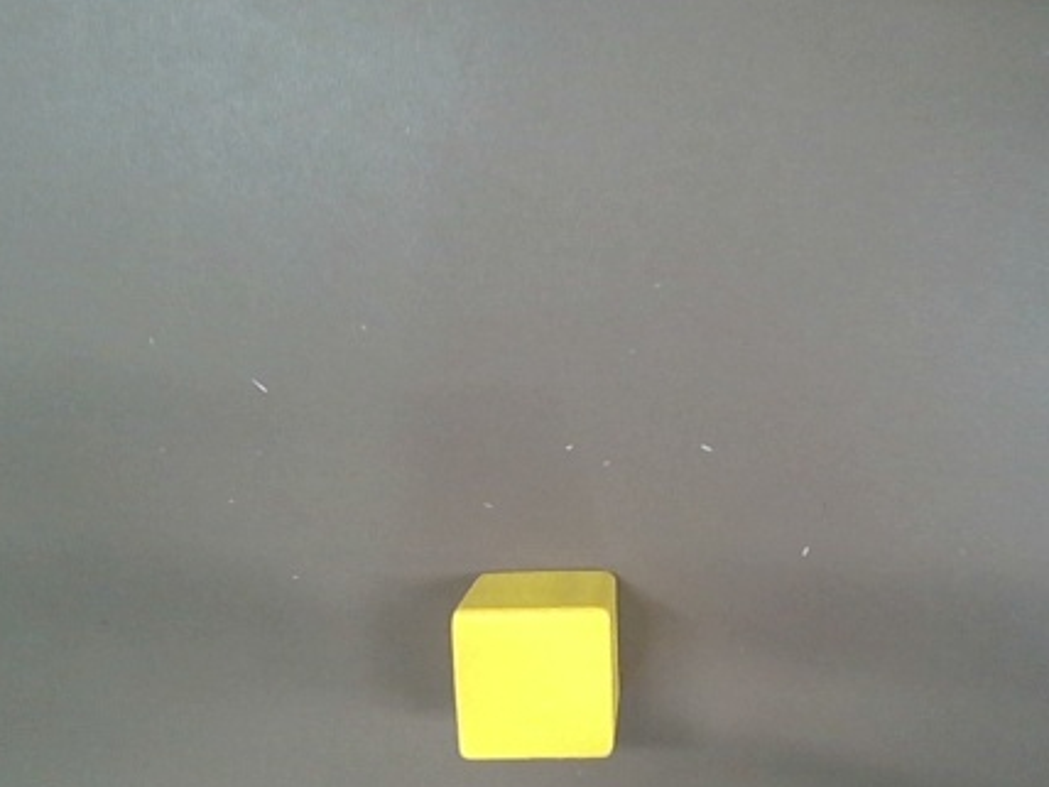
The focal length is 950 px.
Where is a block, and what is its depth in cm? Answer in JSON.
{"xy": [535, 641], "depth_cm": 28.6}
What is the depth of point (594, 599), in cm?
29.8
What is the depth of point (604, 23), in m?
0.311
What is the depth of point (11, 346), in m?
0.331
